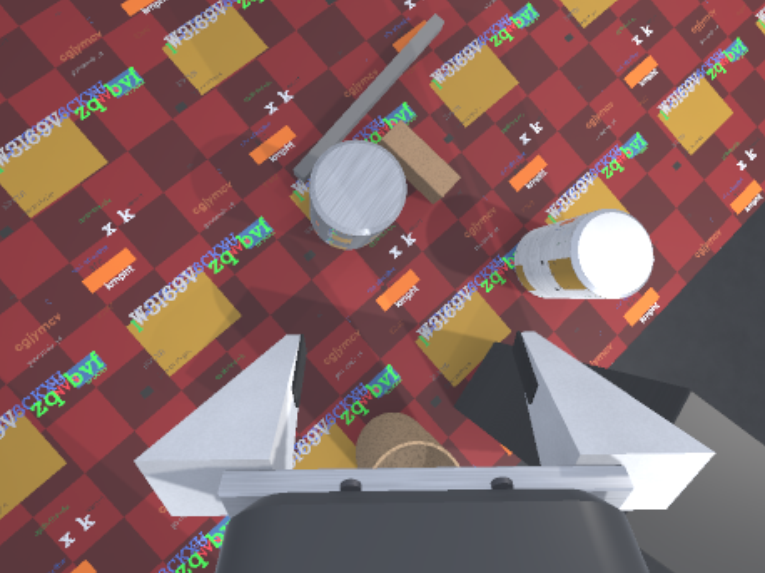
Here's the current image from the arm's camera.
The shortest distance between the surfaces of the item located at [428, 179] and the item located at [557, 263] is 9.2 cm.
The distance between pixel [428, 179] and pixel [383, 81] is 11.2 cm.
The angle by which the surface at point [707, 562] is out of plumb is 90 deg.
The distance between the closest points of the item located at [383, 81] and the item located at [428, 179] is 3.2 cm.
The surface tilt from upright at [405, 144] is 89 deg.
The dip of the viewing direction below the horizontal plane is 81 deg.
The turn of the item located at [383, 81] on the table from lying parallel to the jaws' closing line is 50 deg.
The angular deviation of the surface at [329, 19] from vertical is 90 deg.
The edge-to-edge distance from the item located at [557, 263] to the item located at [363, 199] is 13.9 cm.
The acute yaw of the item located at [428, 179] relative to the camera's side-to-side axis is 43 deg.
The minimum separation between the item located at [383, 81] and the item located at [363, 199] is 1.4 cm.
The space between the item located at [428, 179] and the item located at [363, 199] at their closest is 3.0 cm.
